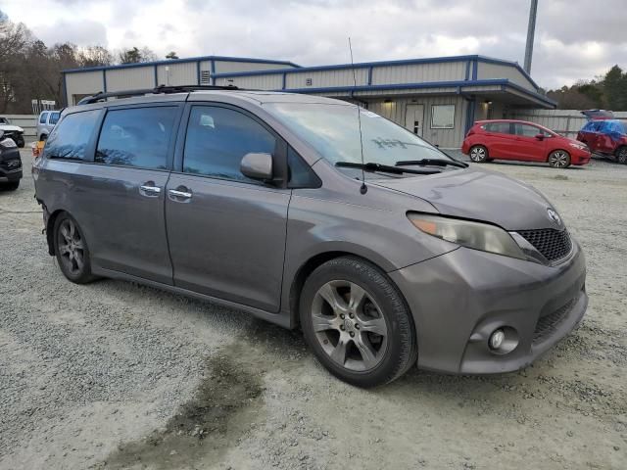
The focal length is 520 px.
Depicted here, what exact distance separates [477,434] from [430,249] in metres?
0.98

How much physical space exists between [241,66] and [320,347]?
36.7 meters

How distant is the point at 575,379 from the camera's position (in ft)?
10.4

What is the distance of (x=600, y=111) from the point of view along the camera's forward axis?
81.2 feet

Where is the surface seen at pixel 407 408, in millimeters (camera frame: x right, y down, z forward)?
(523, 973, 2896)

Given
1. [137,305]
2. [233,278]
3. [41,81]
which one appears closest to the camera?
[233,278]

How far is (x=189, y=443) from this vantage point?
2602 mm

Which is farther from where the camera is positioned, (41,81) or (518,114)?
(41,81)

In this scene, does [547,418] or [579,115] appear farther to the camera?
[579,115]

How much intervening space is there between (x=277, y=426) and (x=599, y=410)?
1.77 meters

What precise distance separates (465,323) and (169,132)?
8.49 feet

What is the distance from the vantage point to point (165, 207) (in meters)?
3.83

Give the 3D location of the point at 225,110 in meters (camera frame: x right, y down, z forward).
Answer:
(-0.62, -0.89, 3.67)

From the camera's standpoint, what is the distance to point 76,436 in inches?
104

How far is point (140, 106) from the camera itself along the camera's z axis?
4.25 metres

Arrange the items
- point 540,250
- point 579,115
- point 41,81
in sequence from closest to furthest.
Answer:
point 540,250 < point 579,115 < point 41,81

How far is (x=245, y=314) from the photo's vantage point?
426 cm

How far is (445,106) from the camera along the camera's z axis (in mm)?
25750

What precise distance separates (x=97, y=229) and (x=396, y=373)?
292cm

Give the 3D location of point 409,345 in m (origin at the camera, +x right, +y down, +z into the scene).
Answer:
(0.52, 0.60, 2.81)

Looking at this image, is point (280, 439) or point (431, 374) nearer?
point (280, 439)

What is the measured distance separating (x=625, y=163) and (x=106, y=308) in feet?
70.7

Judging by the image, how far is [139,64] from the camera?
39250mm
